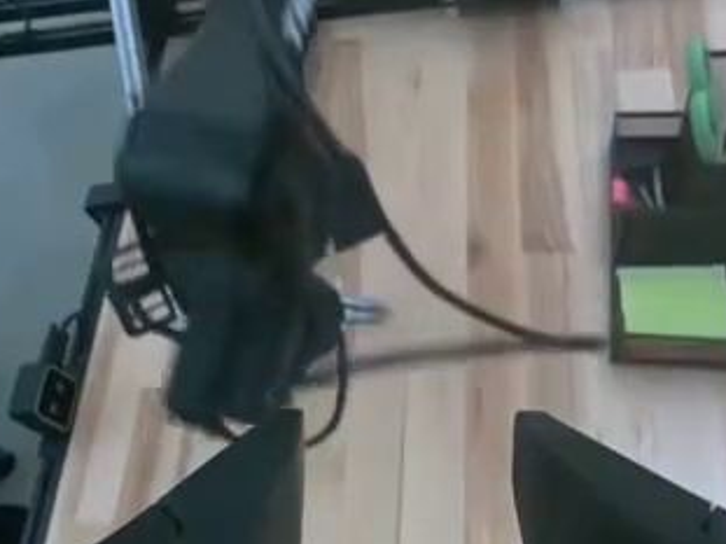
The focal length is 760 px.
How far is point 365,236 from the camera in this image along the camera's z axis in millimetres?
502

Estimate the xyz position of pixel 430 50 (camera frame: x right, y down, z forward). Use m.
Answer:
(0.065, -0.214, 0.746)

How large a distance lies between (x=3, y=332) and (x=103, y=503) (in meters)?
1.316

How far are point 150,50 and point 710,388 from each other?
630 millimetres

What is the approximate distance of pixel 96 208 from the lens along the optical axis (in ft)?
2.356

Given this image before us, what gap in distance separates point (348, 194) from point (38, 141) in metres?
1.787

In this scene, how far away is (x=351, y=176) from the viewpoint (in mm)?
485

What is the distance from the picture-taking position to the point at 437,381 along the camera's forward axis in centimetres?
57.5

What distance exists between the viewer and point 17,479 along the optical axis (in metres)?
1.532

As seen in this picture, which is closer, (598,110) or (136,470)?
(136,470)

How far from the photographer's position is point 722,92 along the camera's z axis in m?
0.559

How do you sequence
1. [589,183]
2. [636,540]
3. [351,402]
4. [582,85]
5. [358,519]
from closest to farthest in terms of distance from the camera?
[636,540] → [358,519] → [351,402] → [589,183] → [582,85]

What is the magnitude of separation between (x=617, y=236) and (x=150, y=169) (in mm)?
388

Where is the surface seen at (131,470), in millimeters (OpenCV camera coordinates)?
(-182, 156, 581)

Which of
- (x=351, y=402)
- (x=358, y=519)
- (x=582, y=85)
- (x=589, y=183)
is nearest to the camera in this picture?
(x=358, y=519)

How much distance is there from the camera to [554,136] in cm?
66.8

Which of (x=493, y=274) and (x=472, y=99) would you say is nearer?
(x=493, y=274)

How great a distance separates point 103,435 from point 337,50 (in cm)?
43.4

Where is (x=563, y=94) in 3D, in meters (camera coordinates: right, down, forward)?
(0.179, -0.158, 0.690)

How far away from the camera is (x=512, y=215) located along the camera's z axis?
0.637m

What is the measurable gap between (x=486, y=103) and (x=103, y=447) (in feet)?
1.469

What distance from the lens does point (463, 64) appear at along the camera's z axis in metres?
0.729
